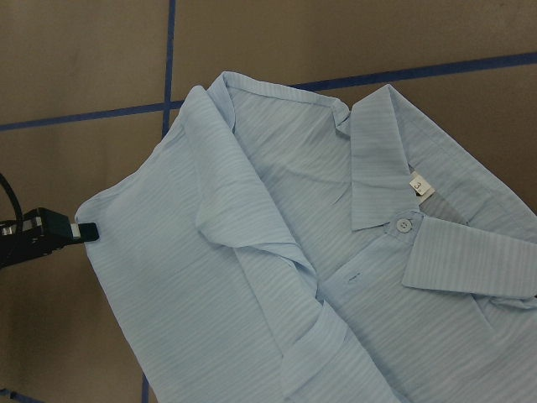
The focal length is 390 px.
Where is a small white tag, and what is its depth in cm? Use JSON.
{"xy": [420, 185], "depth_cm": 34.4}
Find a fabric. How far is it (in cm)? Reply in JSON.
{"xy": [273, 264], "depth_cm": 38.1}
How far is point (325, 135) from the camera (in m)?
0.384
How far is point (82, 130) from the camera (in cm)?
53.0
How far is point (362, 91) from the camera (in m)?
0.374
